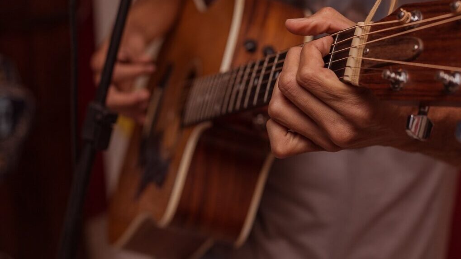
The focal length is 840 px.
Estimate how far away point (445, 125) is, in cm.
72.3
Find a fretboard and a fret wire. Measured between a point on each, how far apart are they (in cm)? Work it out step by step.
Fretboard: at (248, 84), depth ~ 81.7 cm
Fret wire: at (260, 79), depth ~ 78.6 cm
Gap across the image ~ 1.3 cm
Depth gap = 81.7 - 78.6 = 3.1 cm
Distance = sqrt(gap across the image**2 + depth gap**2) = sqrt(1.3**2 + 3.1**2) = 3.4 cm
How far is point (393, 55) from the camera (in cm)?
64.2
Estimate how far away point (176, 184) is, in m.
0.992
